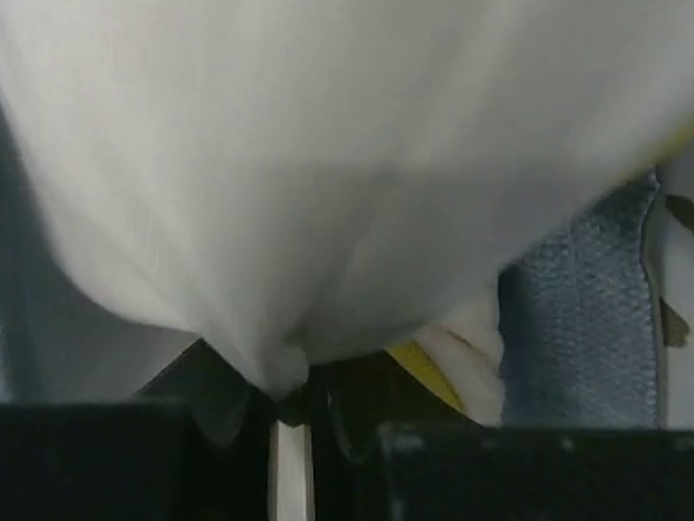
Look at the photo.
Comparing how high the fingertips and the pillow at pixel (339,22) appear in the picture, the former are lower.
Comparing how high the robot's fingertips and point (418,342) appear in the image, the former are higher.
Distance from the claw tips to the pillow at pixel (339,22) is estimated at 7.5 centimeters.
